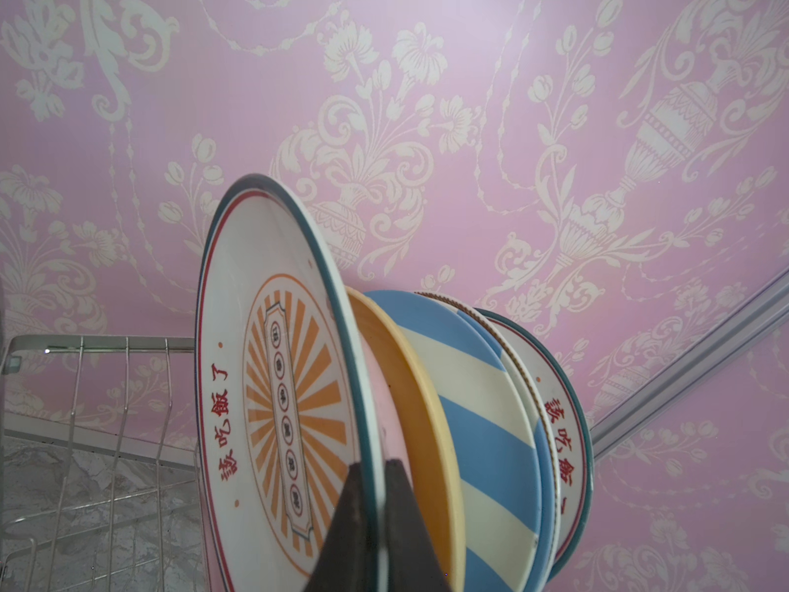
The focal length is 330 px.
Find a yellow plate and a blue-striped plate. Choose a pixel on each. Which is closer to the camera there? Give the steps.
Yellow plate: at (435, 472), depth ≈ 12.3 cm
Blue-striped plate: at (491, 431), depth ≈ 18.5 cm
Compare the depths: 12.3 < 18.5
Closer: yellow plate
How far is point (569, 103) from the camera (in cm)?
33.7
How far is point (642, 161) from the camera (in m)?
0.37
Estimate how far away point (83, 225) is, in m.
0.34
